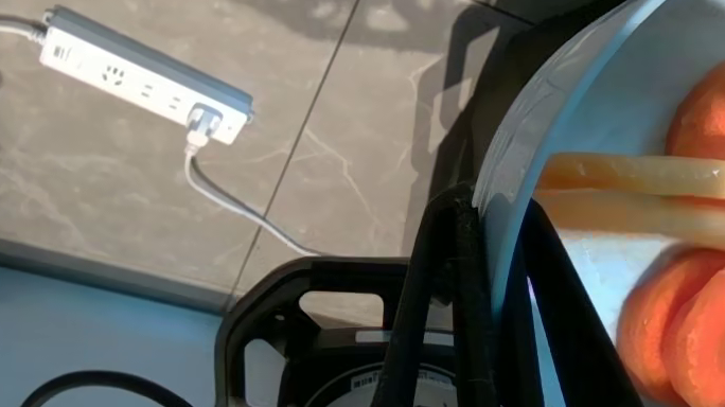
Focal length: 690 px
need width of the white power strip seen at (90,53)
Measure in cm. Approximately 6.7 centimetres.
